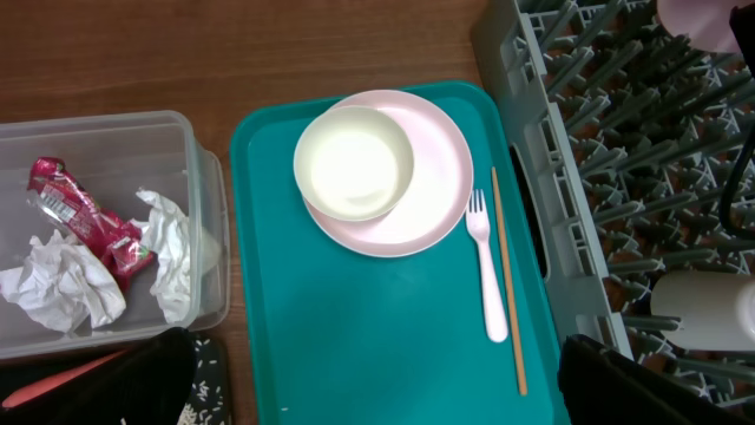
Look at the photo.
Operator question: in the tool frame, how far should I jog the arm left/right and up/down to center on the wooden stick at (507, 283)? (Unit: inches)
right 5.4 inches, down 6.8 inches
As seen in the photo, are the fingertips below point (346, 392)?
no
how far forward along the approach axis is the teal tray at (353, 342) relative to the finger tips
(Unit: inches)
approximately 8.7 inches
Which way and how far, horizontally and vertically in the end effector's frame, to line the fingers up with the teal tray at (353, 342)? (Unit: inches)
left 1.0 inches, down 8.6 inches
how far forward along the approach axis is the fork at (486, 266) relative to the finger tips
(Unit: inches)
approximately 10.5 inches
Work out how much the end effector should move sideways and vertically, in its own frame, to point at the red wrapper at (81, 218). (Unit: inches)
left 10.8 inches, down 3.4 inches
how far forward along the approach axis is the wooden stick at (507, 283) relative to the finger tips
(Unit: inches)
approximately 10.3 inches
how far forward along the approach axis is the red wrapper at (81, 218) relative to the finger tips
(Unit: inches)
approximately 9.5 inches
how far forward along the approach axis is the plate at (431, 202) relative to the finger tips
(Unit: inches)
approximately 12.2 inches
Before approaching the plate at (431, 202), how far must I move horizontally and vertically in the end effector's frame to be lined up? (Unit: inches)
right 2.2 inches, down 4.0 inches
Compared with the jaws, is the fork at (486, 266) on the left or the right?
right
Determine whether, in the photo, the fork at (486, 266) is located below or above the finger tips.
above
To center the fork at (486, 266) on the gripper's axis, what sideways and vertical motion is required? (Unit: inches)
right 4.5 inches, down 6.1 inches
